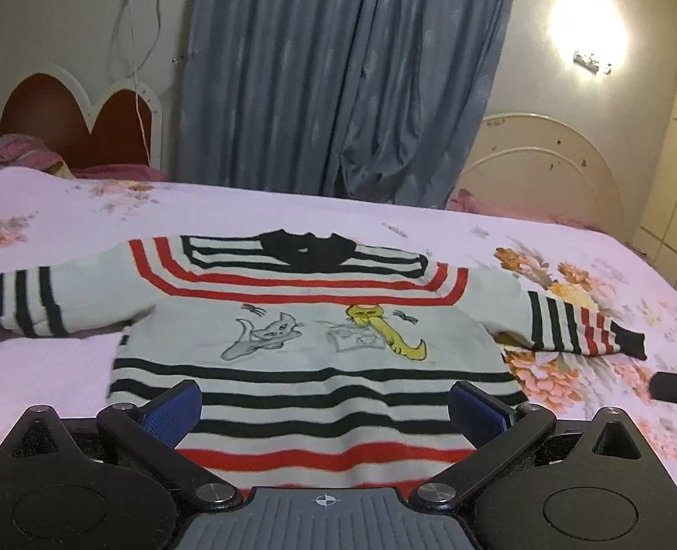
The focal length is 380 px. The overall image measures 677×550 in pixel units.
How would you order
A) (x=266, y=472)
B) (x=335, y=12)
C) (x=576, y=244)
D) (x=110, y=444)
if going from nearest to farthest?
(x=110, y=444), (x=266, y=472), (x=576, y=244), (x=335, y=12)

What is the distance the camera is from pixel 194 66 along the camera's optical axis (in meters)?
1.47

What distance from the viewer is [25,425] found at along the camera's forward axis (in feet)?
0.22

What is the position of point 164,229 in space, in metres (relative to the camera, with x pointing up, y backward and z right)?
(0.078, -0.580, -0.289)

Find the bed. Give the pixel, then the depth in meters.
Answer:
(49,373), 0.284 meters

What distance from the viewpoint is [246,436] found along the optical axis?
28.8 cm

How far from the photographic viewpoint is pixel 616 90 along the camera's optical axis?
1820 mm

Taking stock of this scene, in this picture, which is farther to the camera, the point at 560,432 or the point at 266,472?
the point at 266,472

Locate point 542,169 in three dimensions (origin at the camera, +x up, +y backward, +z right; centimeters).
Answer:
(66.3, -203.6, 126.2)

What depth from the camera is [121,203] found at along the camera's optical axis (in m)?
0.64

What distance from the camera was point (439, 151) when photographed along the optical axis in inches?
70.14

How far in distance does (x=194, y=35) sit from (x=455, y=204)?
1.58 metres

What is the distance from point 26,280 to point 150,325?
8.60 inches

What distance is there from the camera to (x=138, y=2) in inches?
50.88

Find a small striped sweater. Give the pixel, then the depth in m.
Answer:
(306, 318), 0.453 m

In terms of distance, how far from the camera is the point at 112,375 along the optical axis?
1.005 ft

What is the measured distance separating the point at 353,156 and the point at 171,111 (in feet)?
3.07

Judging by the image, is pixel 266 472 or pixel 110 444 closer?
pixel 110 444

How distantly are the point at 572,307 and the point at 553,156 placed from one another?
6.155ft
